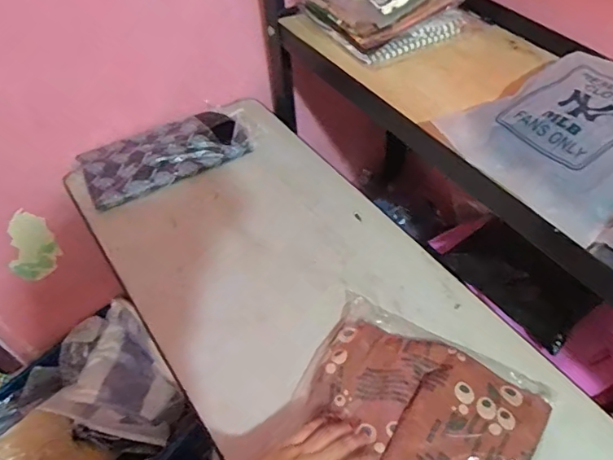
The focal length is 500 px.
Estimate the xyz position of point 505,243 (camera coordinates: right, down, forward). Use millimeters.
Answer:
(407, 28, 1000)

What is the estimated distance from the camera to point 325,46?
940mm

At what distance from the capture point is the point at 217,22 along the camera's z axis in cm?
108.6

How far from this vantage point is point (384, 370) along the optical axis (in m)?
0.70

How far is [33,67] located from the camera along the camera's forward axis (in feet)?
2.99

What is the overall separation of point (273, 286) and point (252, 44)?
2.112 feet

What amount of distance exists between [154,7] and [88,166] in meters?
0.32

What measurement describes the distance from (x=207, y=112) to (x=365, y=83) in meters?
0.38

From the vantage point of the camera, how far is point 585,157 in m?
0.65

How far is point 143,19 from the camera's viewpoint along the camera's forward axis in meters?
0.95

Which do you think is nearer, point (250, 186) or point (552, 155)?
point (552, 155)

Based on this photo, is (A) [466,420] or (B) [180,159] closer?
(A) [466,420]

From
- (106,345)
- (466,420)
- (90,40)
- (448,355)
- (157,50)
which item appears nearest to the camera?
(466,420)

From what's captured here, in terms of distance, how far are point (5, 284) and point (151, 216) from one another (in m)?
0.41

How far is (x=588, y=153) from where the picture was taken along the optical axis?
64.7cm

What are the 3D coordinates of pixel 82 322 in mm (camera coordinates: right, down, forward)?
(-530, 219, 1238)

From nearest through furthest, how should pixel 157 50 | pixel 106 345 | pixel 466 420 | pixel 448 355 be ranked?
1. pixel 466 420
2. pixel 448 355
3. pixel 157 50
4. pixel 106 345

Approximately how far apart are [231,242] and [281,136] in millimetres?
253

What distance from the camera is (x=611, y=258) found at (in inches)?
23.26

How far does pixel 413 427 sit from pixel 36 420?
86.6 cm

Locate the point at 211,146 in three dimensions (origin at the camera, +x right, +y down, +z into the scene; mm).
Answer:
(-188, -166, 1014)

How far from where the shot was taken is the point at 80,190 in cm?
95.6
